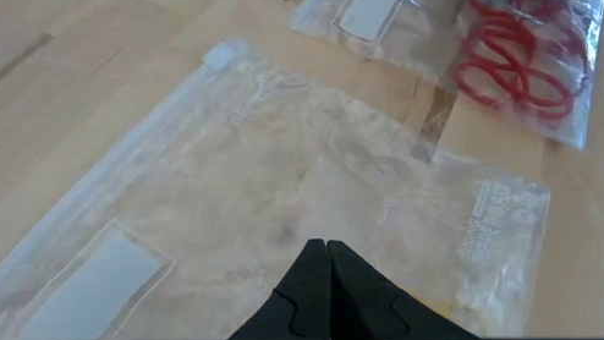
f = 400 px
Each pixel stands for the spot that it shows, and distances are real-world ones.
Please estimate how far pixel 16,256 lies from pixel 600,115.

27.4 centimetres.

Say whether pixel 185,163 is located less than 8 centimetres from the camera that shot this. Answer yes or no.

No.

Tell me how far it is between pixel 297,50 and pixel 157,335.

14.4 centimetres.

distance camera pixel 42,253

12.4 centimetres.

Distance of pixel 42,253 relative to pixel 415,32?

20.7 centimetres.

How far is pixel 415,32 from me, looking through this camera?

22.6 centimetres.

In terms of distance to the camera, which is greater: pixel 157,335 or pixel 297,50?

Pixel 297,50.

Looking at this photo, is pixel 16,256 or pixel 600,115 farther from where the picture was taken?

Pixel 600,115.

